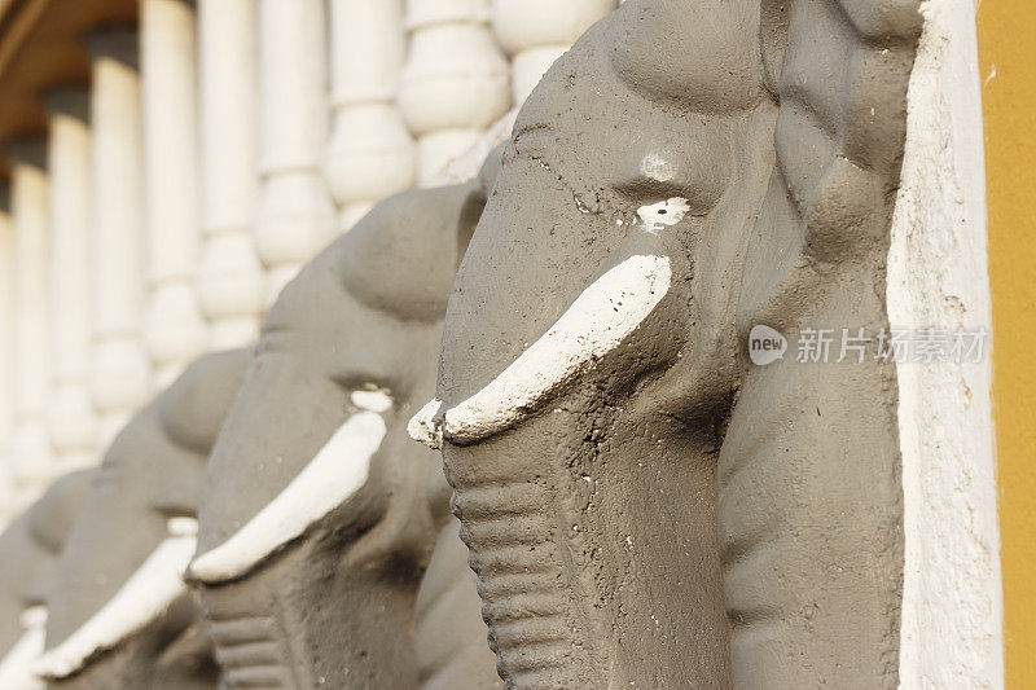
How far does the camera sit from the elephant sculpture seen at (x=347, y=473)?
2.90 metres
